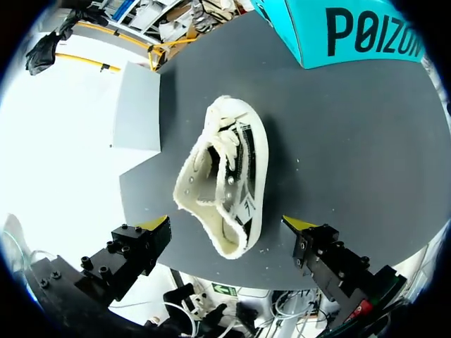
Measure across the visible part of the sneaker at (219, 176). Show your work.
Actual size ≈ 12.3 cm
Edge pixels: (180, 172), (264, 181)
Size in the image = √((264 − 180)² + (181 − 172)²) = 84 px
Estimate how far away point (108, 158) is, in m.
1.17
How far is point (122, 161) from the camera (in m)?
0.37
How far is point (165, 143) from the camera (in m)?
0.37
